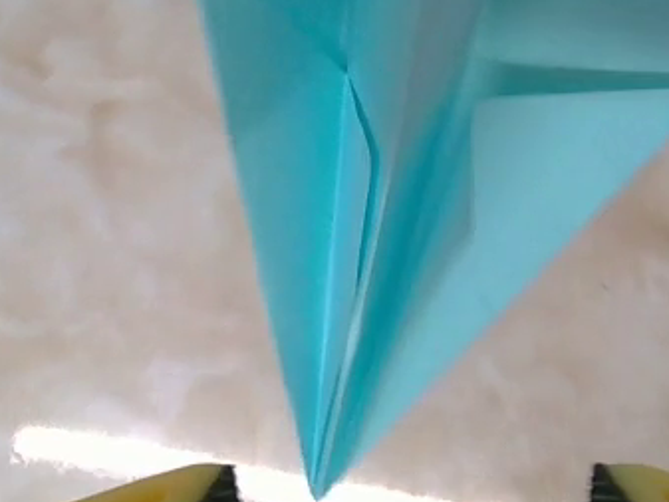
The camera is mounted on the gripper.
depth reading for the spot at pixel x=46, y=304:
0.198 m
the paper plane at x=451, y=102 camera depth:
0.167 m
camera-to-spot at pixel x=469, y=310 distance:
0.181 m
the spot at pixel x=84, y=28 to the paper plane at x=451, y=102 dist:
0.085 m
